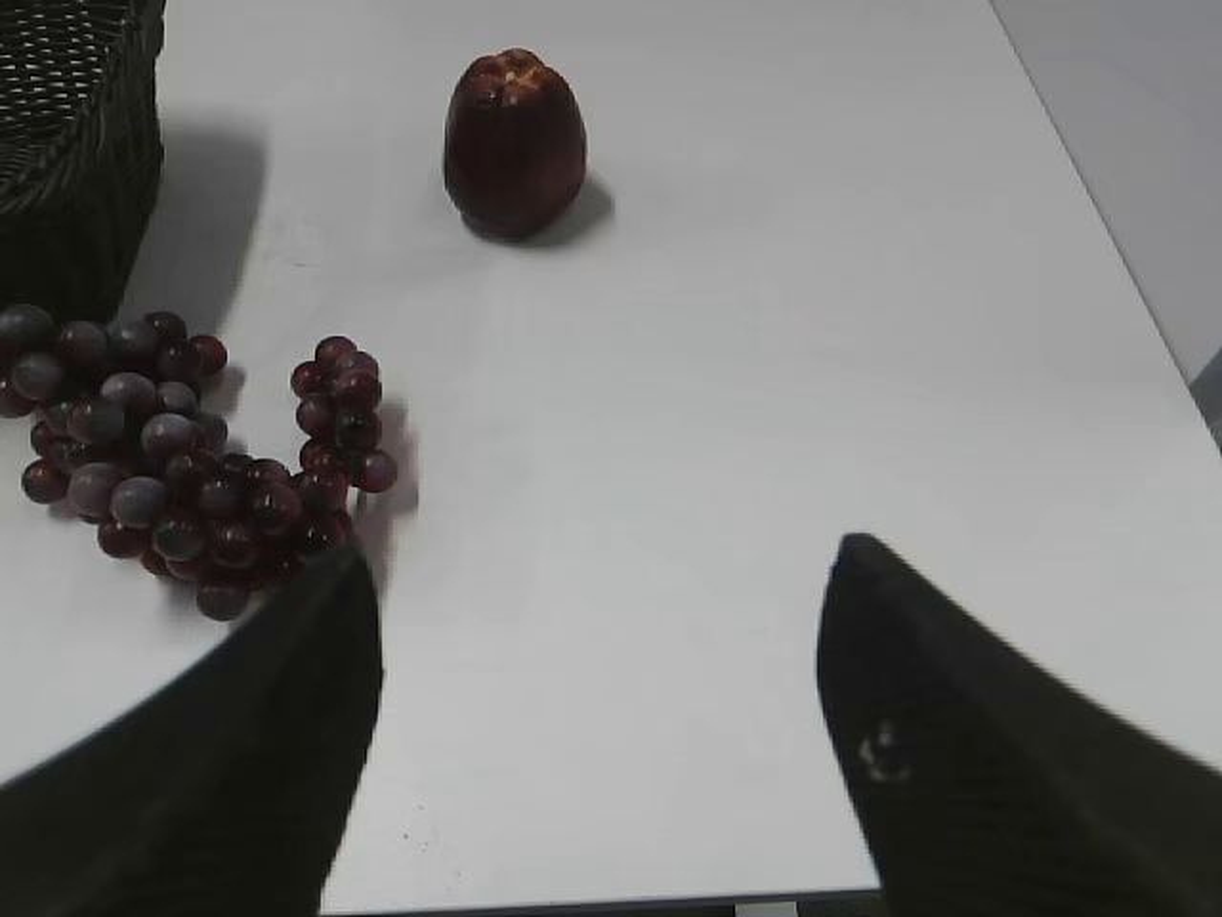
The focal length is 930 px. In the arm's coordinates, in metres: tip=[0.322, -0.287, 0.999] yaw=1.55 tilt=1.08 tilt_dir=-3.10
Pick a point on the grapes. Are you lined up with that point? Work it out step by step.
Grapes: at (182, 470)
Spot straight below the gripper: below the image
Offset right in the image ≈ -0.158 m
Offset up in the image ≈ 0.133 m
Image right, in the arm's axes = (cos(yaw), sin(yaw)) = (cos(1.55), sin(1.55)) = (0.021, 1.000)
Image up, in the arm's axes = (-sin(yaw), cos(yaw)) = (-1.000, 0.021)
Move = offset right · image right + offset up · image up = -0.158 · (0.021, 1.000) + 0.133 · (-1.000, 0.021) = (-0.136, -0.155) m
Target = tip + move = (0.322, -0.287) + (-0.136, -0.155) = (0.186, -0.442) m
Length of the move = √((-0.136)² + (-0.155)²) = 0.206 m
Lined up (within 0.02 m)? 0.206 ≥ 0.02, so no
